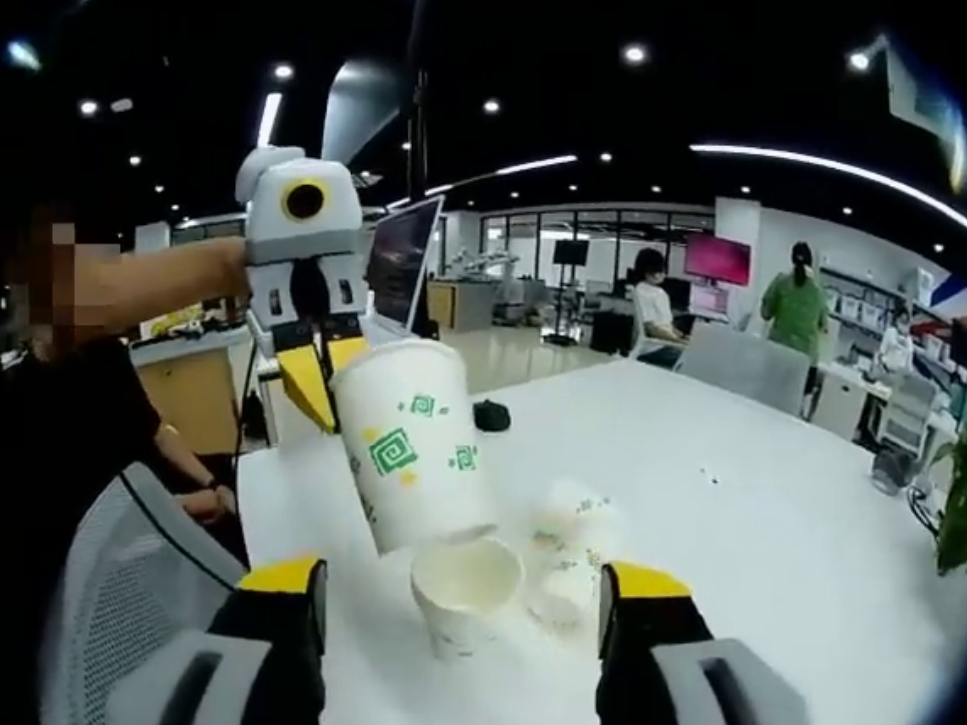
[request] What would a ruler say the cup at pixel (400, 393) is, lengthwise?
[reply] Roughly 3.2 inches.
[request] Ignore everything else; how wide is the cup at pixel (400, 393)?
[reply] The cup at pixel (400, 393): about 2.1 inches.
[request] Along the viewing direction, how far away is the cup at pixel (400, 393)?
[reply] That's 5.6 inches.
